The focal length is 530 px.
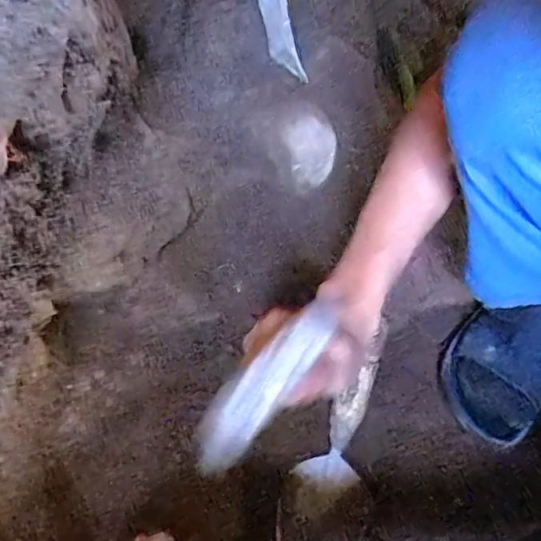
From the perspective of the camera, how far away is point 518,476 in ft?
1.693

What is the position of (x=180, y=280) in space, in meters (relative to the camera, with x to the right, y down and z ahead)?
(-0.091, 0.010, 0.538)

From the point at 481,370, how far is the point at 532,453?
0.090 metres

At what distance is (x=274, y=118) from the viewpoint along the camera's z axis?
553 mm

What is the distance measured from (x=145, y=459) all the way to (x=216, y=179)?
275 mm

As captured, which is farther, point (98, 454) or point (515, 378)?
point (515, 378)

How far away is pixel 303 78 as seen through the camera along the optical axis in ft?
1.883

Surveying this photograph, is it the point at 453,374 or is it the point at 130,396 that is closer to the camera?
the point at 130,396

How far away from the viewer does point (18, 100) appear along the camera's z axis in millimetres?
305

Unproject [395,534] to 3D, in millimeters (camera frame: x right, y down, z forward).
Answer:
(123, 259, 521)

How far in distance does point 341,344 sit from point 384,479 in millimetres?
240

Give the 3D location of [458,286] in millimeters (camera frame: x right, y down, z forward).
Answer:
(222, 18, 626)

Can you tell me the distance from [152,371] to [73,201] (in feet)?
0.607

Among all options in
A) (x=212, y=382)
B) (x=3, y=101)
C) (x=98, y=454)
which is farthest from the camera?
(x=212, y=382)

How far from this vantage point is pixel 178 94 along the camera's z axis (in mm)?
542

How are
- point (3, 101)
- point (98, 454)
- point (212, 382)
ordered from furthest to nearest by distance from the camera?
point (212, 382) → point (98, 454) → point (3, 101)

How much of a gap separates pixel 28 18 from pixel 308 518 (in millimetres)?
491

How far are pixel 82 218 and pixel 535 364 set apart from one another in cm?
45.2

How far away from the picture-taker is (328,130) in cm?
57.8

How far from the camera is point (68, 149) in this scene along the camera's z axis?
1.223 feet

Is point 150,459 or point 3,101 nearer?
point 3,101

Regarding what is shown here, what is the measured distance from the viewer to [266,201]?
0.560 meters

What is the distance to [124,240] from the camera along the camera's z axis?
459 mm
